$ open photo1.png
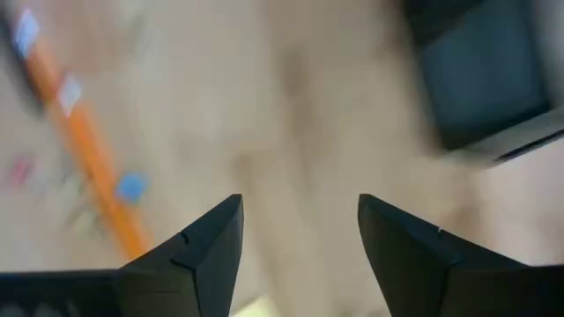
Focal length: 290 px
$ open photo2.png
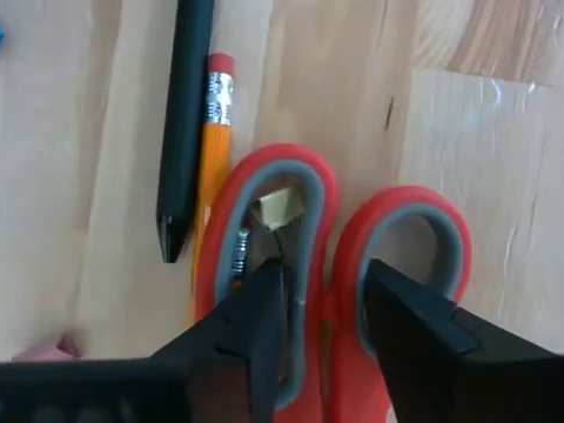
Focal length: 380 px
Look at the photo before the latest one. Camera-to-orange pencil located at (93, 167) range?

The depth is 20.1 cm.

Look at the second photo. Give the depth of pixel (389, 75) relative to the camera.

Close to 11.3 cm.

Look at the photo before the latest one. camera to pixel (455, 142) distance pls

Its depth is about 22.3 cm.

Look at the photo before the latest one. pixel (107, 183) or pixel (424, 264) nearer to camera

Pixel (424, 264) sits closer.

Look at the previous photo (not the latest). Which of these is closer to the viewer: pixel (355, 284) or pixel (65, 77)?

Looks like pixel (65, 77).

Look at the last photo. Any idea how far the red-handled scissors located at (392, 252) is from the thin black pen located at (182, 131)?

Close to 6.8 cm.

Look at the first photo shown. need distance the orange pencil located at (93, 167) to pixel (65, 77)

It comes to 6.3 cm.

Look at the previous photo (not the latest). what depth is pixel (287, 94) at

Looks like 20.6 cm.

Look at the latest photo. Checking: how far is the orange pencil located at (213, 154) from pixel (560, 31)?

Roughly 11.1 cm in a straight line.

